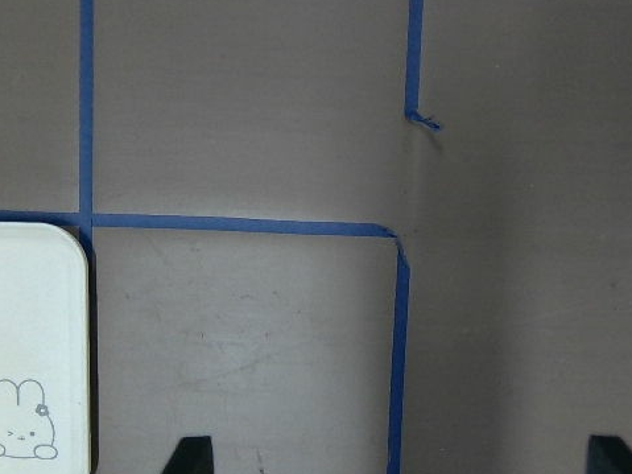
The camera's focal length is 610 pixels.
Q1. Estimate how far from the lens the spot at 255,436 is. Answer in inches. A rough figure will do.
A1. The spot at 255,436 sits about 19 inches away.

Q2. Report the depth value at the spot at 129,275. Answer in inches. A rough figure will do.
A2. 19 inches from the camera.

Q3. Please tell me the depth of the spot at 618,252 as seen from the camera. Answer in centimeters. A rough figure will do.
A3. It's about 45 centimeters away.

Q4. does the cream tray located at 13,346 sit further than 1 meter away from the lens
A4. No

